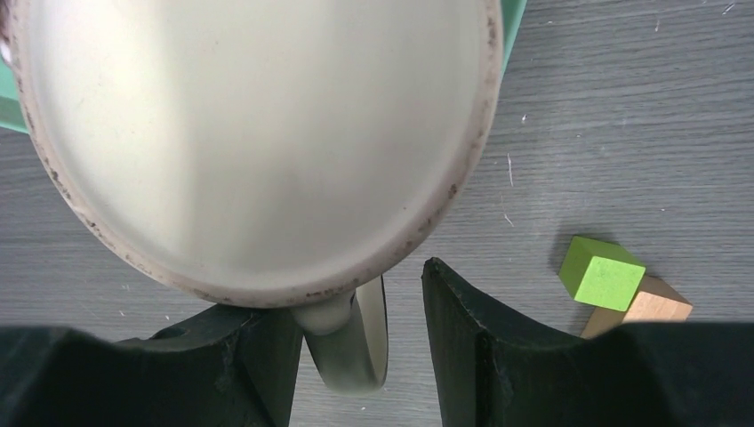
### If the tan block at (658, 304) were nudged slightly leftward in the image, would it get farther sideways from the handle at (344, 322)?
no

### If this image were projected onto a thin screen and watched from in front of the screen, would the handle appear to the right or left of the green block at (600, 270)?
left

### Which side of the green block at (600, 270) would you tap to send it away from the middle of the picture, right or left?
left

### Suppose someone stood far beyond both objects, looking straight back toward the camera. Which would be nearer to them, the handle or the green block at (600, 270)?
the green block

### Moving straight at a fixed speed, which of the handle or the tan block at (658, 304) would take the camera fewer seconds to touch?
the handle

### On which side should I place a label so it stays clear of the tan block at (658, 304), right or left?
left

